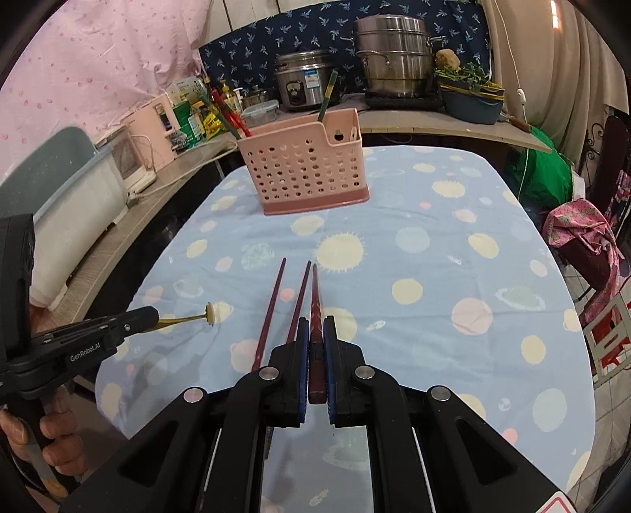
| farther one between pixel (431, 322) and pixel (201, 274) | pixel (201, 274) |
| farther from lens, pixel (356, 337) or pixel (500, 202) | pixel (500, 202) |
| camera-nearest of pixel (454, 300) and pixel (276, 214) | pixel (454, 300) |
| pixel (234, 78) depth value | 0.98 metres |
